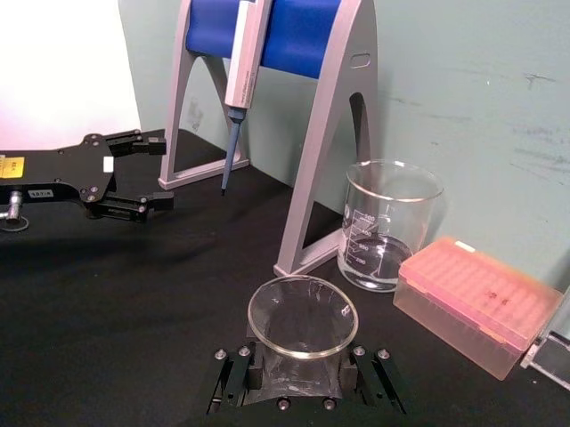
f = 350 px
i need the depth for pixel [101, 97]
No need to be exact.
94 centimetres.

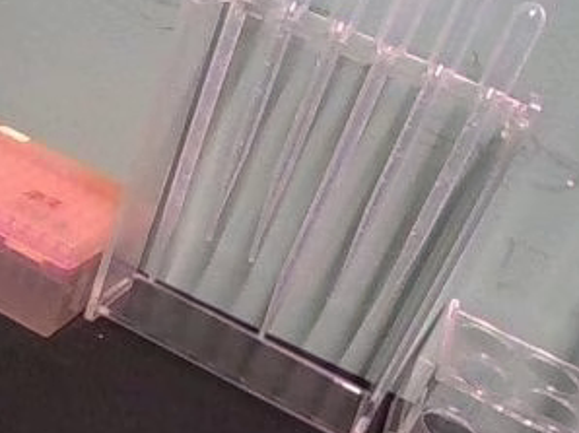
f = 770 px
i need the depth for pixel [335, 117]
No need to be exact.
39 centimetres.

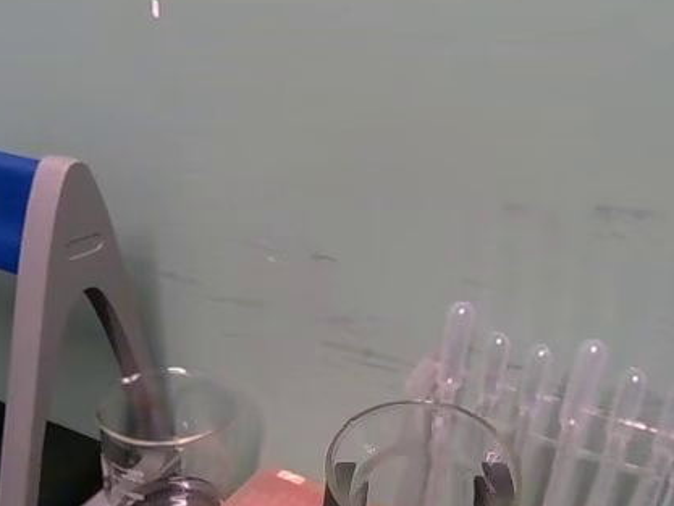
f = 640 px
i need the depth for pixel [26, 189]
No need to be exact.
39 centimetres.

